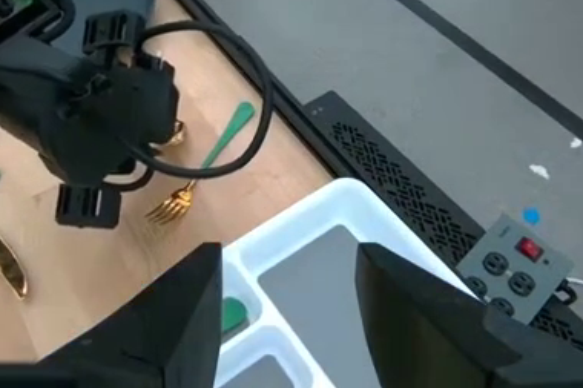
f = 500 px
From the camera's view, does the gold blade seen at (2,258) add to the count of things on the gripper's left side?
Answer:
yes
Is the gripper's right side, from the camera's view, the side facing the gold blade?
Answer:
no
